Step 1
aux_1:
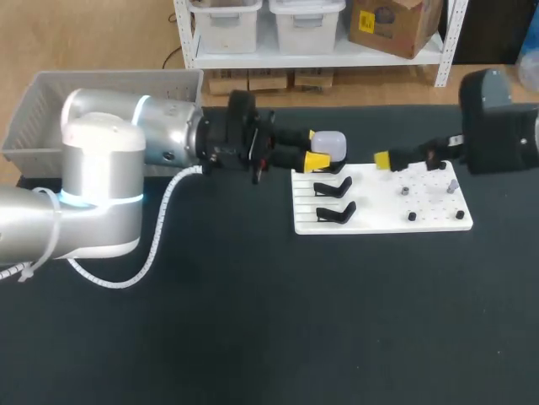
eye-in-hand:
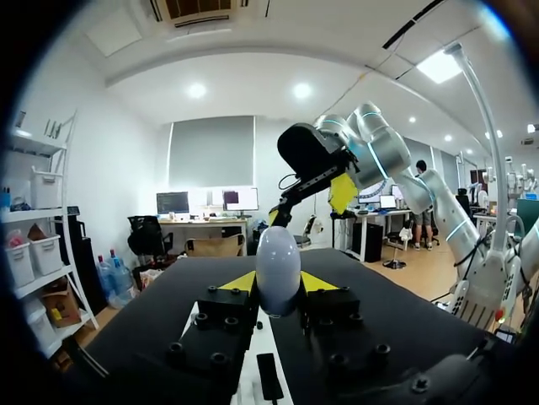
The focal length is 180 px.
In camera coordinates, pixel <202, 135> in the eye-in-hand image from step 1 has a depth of 2.70 meters.
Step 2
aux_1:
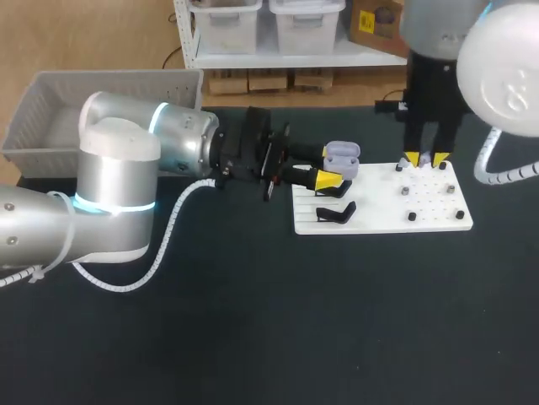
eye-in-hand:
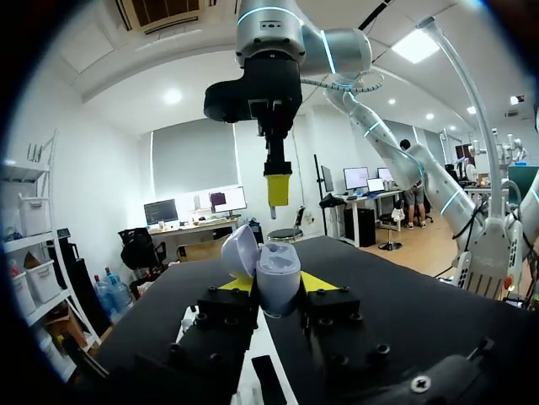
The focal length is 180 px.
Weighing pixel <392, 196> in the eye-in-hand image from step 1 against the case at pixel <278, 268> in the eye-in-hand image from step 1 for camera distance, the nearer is the case at pixel <278, 268> in the eye-in-hand image from step 1.
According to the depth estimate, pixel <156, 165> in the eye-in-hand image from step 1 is 2.59 meters from the camera.
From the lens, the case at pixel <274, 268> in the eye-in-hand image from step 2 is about 0.09 meters away.
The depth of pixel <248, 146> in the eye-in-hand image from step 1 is 2.84 meters.
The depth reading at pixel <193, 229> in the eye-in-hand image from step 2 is 2.06 meters.
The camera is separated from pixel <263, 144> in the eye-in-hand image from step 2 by 2.88 meters.
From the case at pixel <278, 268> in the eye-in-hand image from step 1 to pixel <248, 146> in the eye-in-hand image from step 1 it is 2.98 meters.
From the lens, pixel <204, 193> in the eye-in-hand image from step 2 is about 2.69 meters away.
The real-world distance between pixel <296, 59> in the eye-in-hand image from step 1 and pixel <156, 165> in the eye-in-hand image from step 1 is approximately 2.78 meters.
